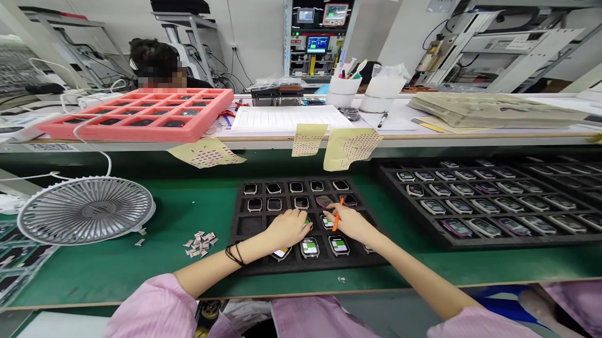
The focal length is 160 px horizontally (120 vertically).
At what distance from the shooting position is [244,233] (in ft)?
1.215

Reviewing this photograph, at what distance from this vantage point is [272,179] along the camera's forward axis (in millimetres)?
531

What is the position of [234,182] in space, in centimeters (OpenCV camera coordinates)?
(-21.3, 5.9, 50.3)

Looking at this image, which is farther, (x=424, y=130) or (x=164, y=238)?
(x=424, y=130)

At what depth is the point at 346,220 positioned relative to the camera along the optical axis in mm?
353

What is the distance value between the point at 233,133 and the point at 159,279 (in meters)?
0.365

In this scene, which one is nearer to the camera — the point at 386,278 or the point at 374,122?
the point at 386,278

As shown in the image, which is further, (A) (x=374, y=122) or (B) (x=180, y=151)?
(A) (x=374, y=122)

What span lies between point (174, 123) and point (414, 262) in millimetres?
563

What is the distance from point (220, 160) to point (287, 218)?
0.259m

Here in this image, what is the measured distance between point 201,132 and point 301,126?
0.221 metres

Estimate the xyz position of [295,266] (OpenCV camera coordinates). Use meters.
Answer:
(-0.011, 0.252, 0.316)

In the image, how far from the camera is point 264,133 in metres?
0.373

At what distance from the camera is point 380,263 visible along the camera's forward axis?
346mm

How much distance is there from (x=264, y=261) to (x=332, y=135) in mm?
384

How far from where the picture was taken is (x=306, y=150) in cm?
42.0

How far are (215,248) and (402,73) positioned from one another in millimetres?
715

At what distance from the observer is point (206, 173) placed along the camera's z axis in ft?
2.048

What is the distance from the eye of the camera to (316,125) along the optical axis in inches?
13.85

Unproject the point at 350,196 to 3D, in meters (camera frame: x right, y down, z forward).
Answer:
(0.143, 0.106, 0.500)

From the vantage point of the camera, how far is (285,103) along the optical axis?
626mm
